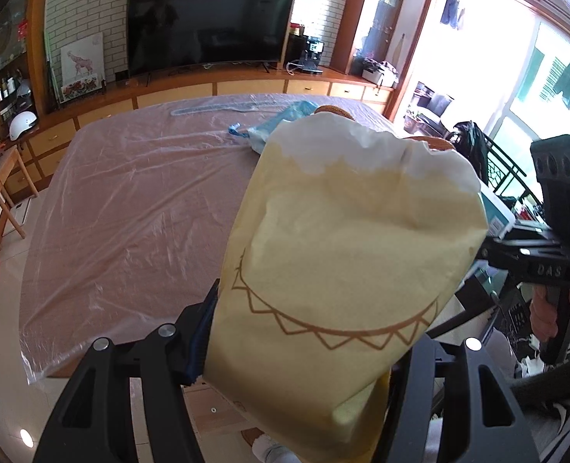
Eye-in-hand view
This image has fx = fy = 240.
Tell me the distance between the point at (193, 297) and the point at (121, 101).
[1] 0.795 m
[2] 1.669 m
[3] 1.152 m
[2] 1.669 m
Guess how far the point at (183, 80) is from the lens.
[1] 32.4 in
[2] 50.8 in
[2] 50.8 in
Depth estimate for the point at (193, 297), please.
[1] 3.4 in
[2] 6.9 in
[2] 6.9 in
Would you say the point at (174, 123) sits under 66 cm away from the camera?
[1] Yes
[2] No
[1] Yes
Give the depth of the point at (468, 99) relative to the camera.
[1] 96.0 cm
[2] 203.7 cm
[2] 203.7 cm
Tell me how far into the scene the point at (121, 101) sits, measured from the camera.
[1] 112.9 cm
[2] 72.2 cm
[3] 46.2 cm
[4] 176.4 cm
[1] 112.9 cm
